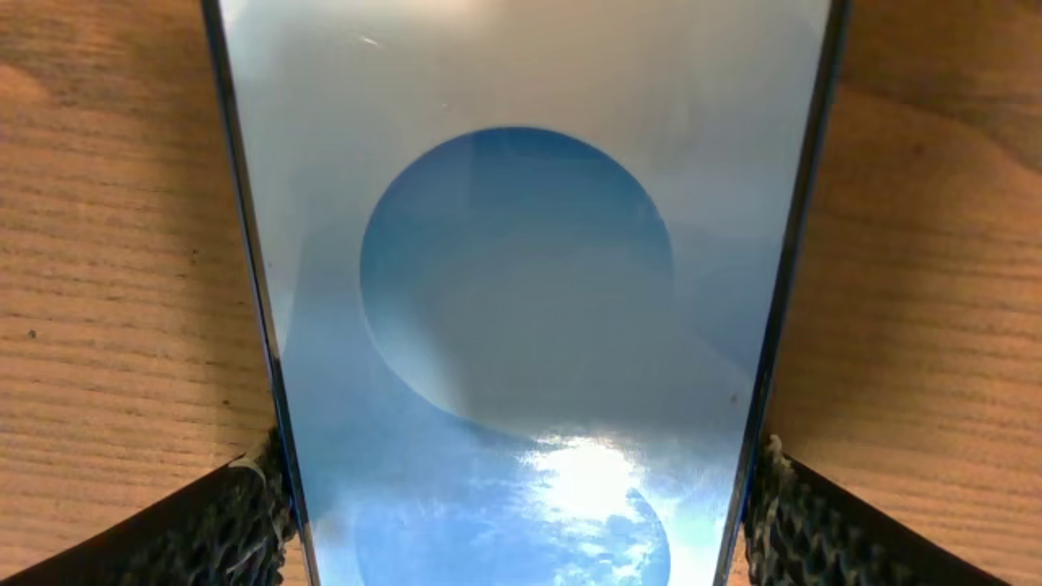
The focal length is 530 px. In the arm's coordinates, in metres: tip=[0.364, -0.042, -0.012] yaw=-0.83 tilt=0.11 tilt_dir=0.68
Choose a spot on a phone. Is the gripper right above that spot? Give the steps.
Phone: pixel (523, 161)
Where the gripper would land: (520, 481)
Gap right in the image ≈ 0.000 m
Gap up in the image ≈ 0.057 m
Image right, in the arm's axes = (cos(yaw), sin(yaw)) = (cos(-0.83), sin(-0.83)) = (0.675, -0.738)
Image up, in the arm's axes = (-sin(yaw), cos(yaw)) = (0.738, 0.675)
Move = gap right × image right + gap up × image up = 0.000 × (0.675, -0.738) + 0.057 × (0.738, 0.675) = (0.042, 0.038) m
Goal = tip + move = (0.364, -0.042) + (0.042, 0.038) = (0.406, -0.004) m
Length of the move = √(0.042² + 0.038²) = 0.057 m
Lined up (within 0.02 m)? 0.057 ≥ 0.02, so no
